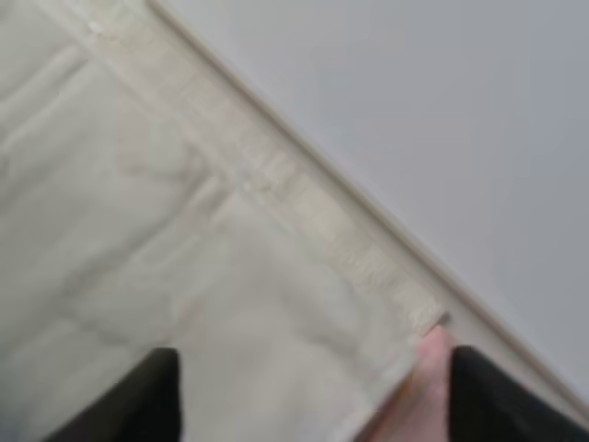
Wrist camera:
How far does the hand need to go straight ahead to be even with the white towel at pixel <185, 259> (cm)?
7.9 centimetres
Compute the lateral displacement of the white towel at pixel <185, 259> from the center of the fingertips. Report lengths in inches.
Left: 1.5 inches
